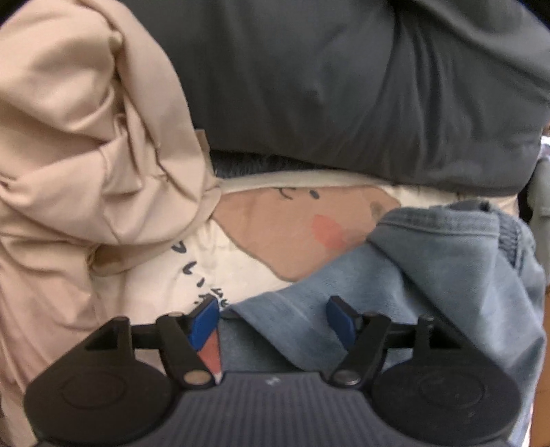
Query: Point <217, 263> or point <312, 147>, which one's closer?
Result: point <217, 263>
Query: What depth does the camera see point <399, 127> at? Answer in centimeters. No need to be exact.
Result: 22
Query: Compute the depth of point <341, 143> in camera coordinates. Answer in centimeters. No need to be exact.
Result: 22
Query: Less than 10 centimetres between the lens and point <268, 170>? True or false?
Result: False
